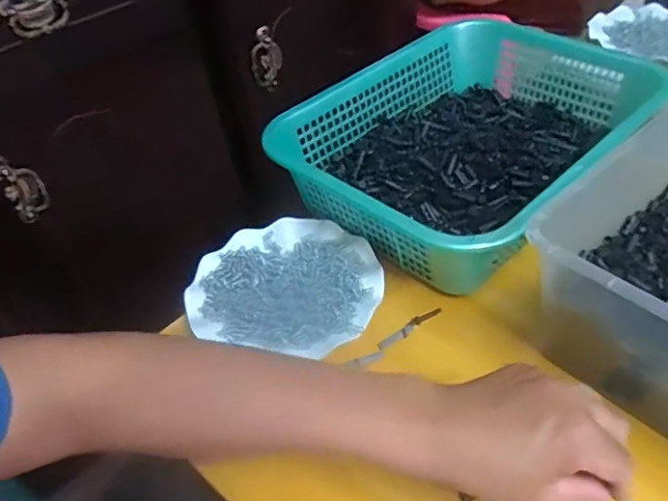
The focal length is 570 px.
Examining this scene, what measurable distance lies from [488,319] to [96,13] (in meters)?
0.531

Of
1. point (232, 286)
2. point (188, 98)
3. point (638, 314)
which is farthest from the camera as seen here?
point (188, 98)

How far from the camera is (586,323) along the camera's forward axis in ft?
1.382

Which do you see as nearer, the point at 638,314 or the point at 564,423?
the point at 564,423

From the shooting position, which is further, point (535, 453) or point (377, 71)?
point (377, 71)

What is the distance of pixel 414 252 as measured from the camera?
51.8cm

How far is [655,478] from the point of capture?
391 mm

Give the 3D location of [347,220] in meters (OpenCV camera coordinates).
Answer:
(0.014, -0.030, 0.583)

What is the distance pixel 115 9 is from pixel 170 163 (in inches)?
10.13

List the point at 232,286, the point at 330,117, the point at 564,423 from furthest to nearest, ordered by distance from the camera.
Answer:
1. the point at 330,117
2. the point at 232,286
3. the point at 564,423

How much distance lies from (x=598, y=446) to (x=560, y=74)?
53.5 centimetres

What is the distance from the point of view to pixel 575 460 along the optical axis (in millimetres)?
303

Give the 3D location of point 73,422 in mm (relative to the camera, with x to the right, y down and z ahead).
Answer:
(-147, 97, 324)

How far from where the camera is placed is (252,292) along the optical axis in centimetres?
54.1

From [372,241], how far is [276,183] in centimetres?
49.3

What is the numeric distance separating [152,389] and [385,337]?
242mm

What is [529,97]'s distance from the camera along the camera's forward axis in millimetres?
739

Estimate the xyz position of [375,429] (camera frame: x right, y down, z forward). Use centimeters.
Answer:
(2.4, 10.4, 32.6)

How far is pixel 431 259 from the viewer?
51.8 cm

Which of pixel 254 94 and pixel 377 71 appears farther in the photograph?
pixel 254 94

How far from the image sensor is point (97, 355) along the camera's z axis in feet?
1.115

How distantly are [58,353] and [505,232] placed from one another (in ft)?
1.079

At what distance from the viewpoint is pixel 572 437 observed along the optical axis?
303mm
